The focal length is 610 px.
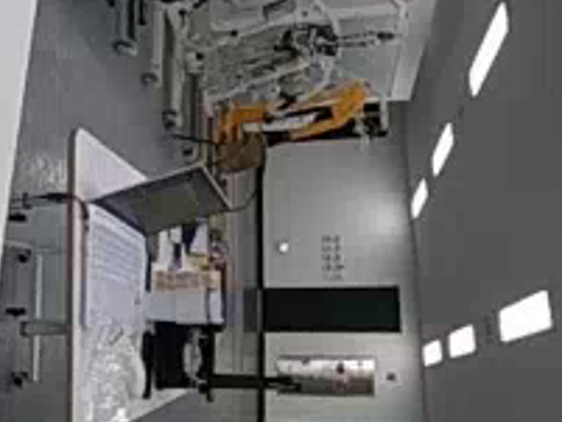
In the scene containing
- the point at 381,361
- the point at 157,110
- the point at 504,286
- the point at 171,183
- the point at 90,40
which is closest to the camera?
the point at 171,183

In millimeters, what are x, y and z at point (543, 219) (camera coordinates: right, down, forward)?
(1868, 61, 4835)

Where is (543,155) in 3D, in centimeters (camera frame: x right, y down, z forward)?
(185.1, -40.5, 478.9)

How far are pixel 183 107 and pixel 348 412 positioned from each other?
6.70 meters

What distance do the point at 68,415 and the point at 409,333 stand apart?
31.584 ft

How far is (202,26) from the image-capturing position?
17.262 ft

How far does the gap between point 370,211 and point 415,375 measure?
9.001 ft

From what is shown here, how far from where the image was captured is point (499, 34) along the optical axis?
18.422 feet

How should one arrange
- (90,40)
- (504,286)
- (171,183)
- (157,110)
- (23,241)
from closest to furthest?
1. (171,183)
2. (23,241)
3. (90,40)
4. (157,110)
5. (504,286)

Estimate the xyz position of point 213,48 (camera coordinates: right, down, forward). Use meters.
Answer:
(-0.568, -1.352, 5.039)

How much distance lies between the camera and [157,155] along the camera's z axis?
4.37 m

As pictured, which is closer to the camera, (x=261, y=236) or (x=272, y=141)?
(x=272, y=141)

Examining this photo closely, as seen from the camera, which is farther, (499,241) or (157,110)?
(499,241)

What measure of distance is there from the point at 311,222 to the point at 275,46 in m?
6.75

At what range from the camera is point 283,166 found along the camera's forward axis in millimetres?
11101

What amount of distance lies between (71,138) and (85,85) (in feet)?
6.71

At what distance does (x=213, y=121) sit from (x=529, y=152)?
293.0 cm

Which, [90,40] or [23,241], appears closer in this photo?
[23,241]

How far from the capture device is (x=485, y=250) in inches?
254.87

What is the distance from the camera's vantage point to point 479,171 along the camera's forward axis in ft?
21.66

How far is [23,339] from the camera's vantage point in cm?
217.9

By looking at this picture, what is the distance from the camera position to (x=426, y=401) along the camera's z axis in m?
9.91

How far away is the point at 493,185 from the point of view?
610.0 centimetres
